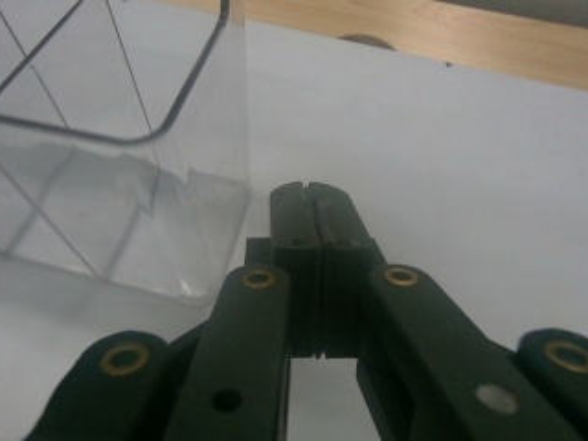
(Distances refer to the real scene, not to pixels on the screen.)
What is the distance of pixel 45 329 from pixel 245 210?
0.086 meters

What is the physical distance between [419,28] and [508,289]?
0.203 m

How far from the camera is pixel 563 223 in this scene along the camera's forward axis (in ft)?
0.578

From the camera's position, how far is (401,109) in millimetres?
209

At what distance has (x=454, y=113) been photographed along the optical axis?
20.9 centimetres

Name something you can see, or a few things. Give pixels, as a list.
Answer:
- organizer [74, 155]

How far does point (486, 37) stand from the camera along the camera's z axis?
0.913 feet

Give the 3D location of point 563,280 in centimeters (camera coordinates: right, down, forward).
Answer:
(10.6, 2.4, 16.1)

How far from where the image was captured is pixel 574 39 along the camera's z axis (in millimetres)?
280

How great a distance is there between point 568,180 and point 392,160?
0.268ft

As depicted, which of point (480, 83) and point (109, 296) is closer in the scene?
point (109, 296)

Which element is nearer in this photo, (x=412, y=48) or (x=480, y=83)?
(x=480, y=83)

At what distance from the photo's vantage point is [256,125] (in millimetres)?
197

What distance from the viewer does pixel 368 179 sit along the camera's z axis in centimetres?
18.3

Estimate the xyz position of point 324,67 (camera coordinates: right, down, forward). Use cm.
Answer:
(1.7, -8.6, 22.4)

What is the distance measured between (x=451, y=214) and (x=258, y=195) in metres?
0.084

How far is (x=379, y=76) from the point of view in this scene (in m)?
0.223

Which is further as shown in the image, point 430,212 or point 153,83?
point 153,83
